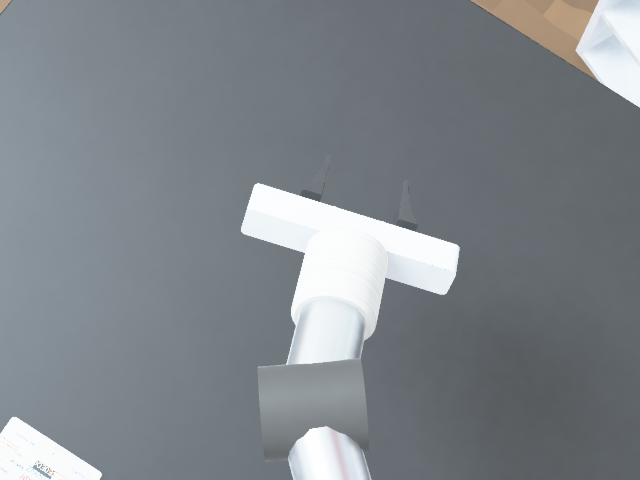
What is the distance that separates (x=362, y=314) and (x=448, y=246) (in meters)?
0.095

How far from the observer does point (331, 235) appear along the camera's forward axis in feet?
2.851

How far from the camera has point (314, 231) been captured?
0.885 m

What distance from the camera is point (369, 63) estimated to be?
1.140m

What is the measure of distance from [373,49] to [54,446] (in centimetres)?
42.2

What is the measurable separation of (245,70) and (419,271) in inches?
12.64

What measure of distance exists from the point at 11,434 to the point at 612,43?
1.135 m

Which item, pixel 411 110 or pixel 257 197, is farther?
pixel 411 110

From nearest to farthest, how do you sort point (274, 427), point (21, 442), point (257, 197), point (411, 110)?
point (274, 427)
point (257, 197)
point (21, 442)
point (411, 110)

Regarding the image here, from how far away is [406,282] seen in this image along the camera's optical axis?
90.5 cm

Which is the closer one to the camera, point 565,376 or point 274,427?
point 274,427

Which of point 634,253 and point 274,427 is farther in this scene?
point 634,253

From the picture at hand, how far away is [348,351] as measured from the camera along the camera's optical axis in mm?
816

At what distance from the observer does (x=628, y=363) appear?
42.27 inches

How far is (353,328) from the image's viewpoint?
829 mm

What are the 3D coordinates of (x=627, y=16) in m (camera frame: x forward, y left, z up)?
(1.743, -0.400, 0.290)

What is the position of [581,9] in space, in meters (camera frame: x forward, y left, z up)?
(1.906, -0.372, 0.328)

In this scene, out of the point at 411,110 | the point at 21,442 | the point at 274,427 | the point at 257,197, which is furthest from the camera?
the point at 411,110

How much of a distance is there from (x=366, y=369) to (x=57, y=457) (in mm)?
253

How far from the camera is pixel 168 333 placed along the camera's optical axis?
1079 millimetres

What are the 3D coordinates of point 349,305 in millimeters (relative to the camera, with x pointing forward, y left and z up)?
(837, -18, -41)

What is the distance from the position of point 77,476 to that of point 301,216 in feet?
1.025

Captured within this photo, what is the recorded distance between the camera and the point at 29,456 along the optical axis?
3.452ft
